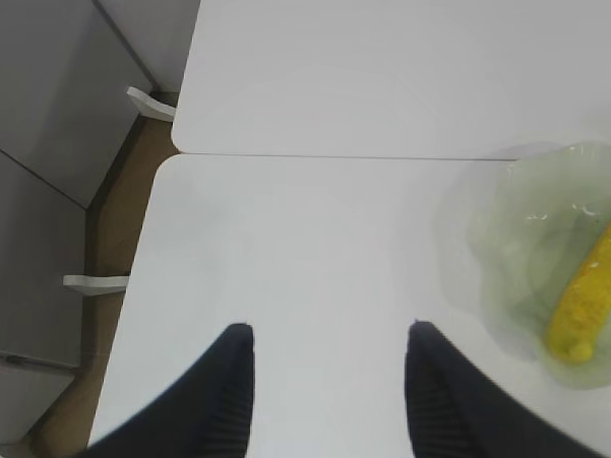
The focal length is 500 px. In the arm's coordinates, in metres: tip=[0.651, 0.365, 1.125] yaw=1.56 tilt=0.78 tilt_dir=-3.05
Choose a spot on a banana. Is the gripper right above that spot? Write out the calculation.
Banana: pixel (604, 284)
Spot straight below the gripper: (362, 425)
Offset right in the picture ≈ 0.208 m
Offset up in the picture ≈ 0.111 m
Picture right, in the arm's axes = (cos(yaw), sin(yaw)) = (cos(1.56), sin(1.56)) = (0.011, 1.000)
Picture up, in the arm's axes = (-sin(yaw), cos(yaw)) = (-1.000, 0.011)
Move = offset right × picture right + offset up × picture up = 0.208 × (0.011, 1.000) + 0.111 × (-1.000, 0.011) = (-0.109, 0.209) m
New position = tip + move = (0.651, 0.365) + (-0.109, 0.209) = (0.542, 0.574) m
Length of the move = √((-0.109)² + 0.209²) = 0.236 m
Lined up (within 0.02 m)? 0.236 ≥ 0.02, so no
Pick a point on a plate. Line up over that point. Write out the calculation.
Plate: pixel (503, 223)
Spot straight below the gripper: (362, 425)
Offset right in the picture ≈ 0.138 m
Offset up in the picture ≈ 0.177 m
Picture right, in the arm's axes = (cos(yaw), sin(yaw)) = (cos(1.56), sin(1.56)) = (0.011, 1.000)
Picture up, in the arm's axes = (-sin(yaw), cos(yaw)) = (-1.000, 0.011)
Move = offset right × picture right + offset up × picture up = 0.138 × (0.011, 1.000) + 0.177 × (-1.000, 0.011) = (-0.175, 0.140) m
New position = tip + move = (0.651, 0.365) + (-0.175, 0.140) = (0.476, 0.505) m
Length of the move = √((-0.175)² + 0.140²) = 0.224 m
Lined up to begin with (within 0.02 m)? 0.224 ≥ 0.02, so no
